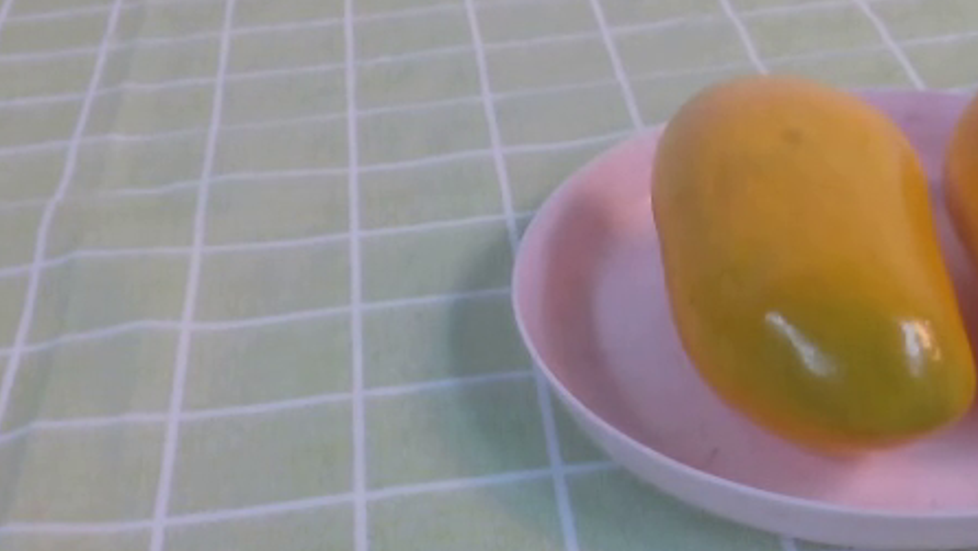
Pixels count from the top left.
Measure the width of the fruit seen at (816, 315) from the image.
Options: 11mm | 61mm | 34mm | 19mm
61mm
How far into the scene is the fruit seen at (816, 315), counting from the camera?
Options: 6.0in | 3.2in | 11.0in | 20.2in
11.0in
